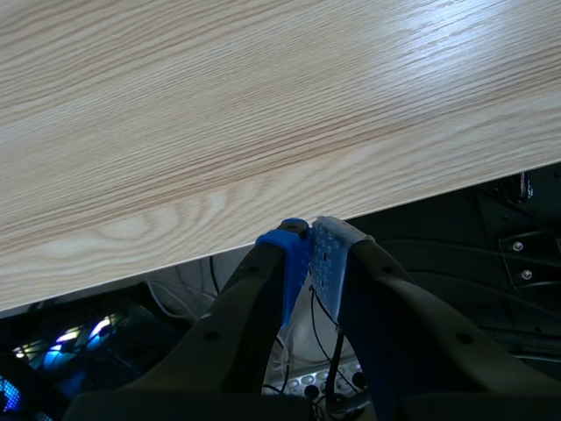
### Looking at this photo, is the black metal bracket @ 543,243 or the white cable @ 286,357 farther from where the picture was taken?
The white cable.

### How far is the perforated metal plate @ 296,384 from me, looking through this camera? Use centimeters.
91.5cm.

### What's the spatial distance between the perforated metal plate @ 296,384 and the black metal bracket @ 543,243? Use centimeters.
74.5cm.

